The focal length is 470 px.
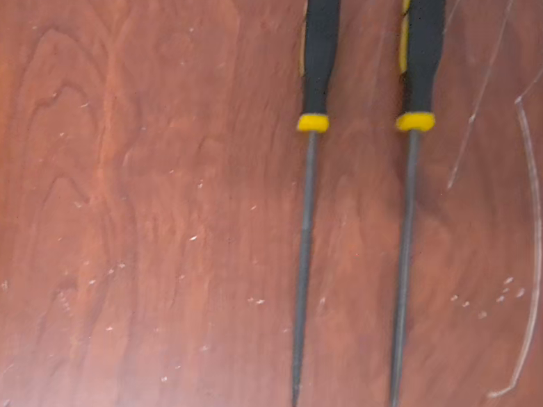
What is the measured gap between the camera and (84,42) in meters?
0.223

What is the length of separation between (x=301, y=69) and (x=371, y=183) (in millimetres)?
56

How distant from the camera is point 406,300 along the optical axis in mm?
214

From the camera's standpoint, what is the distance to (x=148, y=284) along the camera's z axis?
0.714ft

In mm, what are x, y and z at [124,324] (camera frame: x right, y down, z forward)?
(-72, 54, 217)

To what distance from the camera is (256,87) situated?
0.220 meters

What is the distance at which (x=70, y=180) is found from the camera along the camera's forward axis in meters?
0.221

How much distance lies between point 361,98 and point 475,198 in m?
0.061

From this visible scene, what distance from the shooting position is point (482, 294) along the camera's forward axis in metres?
0.215

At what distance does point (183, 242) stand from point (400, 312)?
98 mm

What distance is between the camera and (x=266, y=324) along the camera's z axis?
8.50 inches

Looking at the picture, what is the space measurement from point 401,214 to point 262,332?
0.254ft

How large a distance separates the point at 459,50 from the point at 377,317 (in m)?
0.113

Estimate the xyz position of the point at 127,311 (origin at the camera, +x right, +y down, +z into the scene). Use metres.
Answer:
(-0.070, 0.048, 0.217)

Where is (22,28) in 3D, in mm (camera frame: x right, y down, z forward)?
(-131, -86, 224)

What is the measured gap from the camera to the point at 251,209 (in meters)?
0.217

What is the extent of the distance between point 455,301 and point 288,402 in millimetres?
81

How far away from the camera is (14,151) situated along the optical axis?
0.729 feet
